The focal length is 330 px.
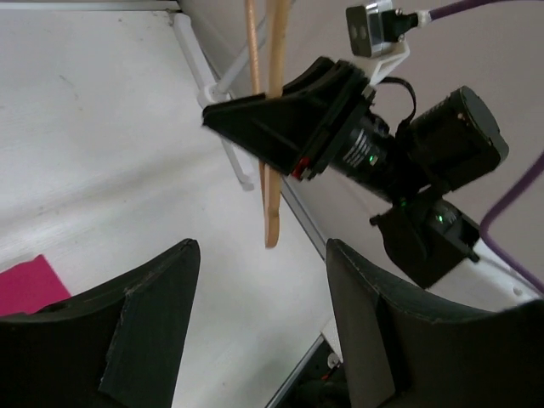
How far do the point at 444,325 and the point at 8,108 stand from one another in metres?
0.552

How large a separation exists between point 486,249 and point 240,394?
0.384 metres

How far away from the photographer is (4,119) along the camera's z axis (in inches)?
16.61

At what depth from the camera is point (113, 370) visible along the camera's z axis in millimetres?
71

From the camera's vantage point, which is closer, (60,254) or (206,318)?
(60,254)

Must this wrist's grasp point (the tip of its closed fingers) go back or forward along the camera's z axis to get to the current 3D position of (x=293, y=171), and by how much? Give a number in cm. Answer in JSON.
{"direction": "forward", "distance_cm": 13.4}

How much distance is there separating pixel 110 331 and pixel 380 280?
0.224 ft

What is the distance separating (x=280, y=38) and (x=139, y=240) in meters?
0.351

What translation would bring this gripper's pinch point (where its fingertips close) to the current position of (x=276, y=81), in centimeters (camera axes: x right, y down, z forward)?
(0.8, -11.5, 10.8)

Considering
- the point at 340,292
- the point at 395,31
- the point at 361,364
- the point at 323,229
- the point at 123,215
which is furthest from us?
the point at 323,229

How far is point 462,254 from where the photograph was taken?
27.9cm

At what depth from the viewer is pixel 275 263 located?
61.2cm

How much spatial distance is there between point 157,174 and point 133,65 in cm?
20.8

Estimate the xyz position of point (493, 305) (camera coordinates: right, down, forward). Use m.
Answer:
(0.187, 0.083, 0.281)

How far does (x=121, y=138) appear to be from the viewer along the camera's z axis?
0.511 meters

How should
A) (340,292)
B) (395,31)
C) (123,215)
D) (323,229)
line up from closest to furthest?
(340,292) → (395,31) → (123,215) → (323,229)

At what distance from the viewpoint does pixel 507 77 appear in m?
0.439

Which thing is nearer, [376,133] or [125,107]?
[376,133]

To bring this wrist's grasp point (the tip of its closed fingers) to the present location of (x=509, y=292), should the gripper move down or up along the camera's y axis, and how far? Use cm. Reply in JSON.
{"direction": "down", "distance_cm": 5.4}

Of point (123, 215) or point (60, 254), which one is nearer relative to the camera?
point (60, 254)

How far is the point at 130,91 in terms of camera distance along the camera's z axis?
0.550 meters

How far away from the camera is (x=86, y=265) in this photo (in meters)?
0.421

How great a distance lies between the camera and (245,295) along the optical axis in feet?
1.800

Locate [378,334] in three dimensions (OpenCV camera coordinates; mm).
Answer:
(24, 29, 75)

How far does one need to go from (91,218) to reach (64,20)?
0.333 metres

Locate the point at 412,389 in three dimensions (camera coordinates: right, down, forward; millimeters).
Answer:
(27, 35, 64)

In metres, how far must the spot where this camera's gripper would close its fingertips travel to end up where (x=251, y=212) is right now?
0.470
